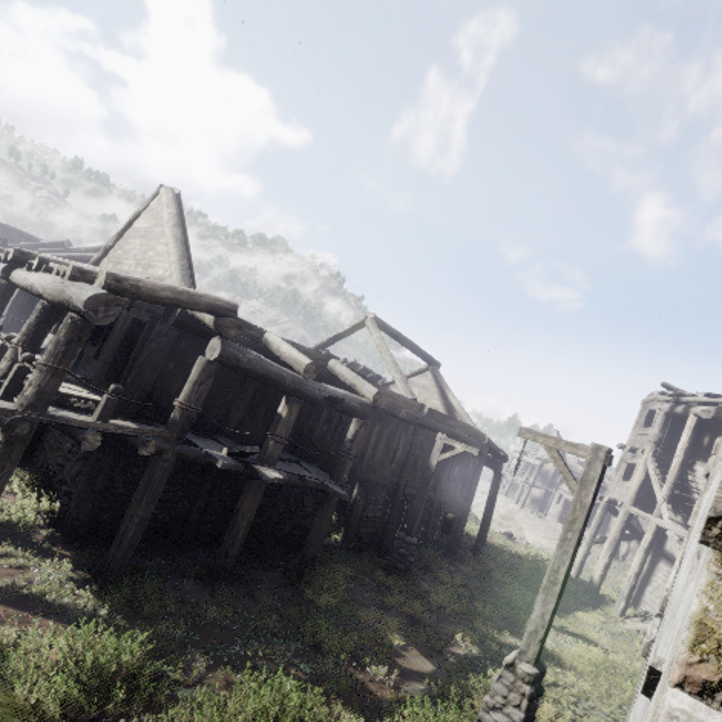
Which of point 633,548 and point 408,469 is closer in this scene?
point 408,469

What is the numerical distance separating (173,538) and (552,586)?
924 cm

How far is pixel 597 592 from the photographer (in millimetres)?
21064

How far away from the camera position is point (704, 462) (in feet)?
67.8

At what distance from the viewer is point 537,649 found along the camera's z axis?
693cm

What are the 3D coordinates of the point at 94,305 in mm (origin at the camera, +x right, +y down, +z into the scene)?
(-4353, -843, 8728)

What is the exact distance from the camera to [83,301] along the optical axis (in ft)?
28.4

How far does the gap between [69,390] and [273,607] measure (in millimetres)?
6491

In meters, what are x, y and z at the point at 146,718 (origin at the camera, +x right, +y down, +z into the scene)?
(-2.66, 4.48, 6.04)

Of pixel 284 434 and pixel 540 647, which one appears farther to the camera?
pixel 284 434

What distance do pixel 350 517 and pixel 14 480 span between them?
918cm

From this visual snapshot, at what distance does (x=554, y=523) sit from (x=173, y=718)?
1483 inches

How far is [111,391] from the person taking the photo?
936cm

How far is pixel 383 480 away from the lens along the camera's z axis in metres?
17.1

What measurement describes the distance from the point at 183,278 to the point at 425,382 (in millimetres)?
14483

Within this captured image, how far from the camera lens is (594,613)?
1765 cm

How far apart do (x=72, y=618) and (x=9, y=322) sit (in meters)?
17.6

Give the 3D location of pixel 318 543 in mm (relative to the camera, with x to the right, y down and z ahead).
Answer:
(-1079, 4824, 12602)

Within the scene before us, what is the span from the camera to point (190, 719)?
6235 millimetres

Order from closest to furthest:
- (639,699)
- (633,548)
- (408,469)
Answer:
1. (639,699)
2. (408,469)
3. (633,548)

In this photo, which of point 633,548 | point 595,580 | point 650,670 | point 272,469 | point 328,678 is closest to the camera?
point 650,670

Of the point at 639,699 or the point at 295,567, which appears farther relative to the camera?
the point at 295,567

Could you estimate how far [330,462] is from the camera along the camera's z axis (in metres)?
15.4
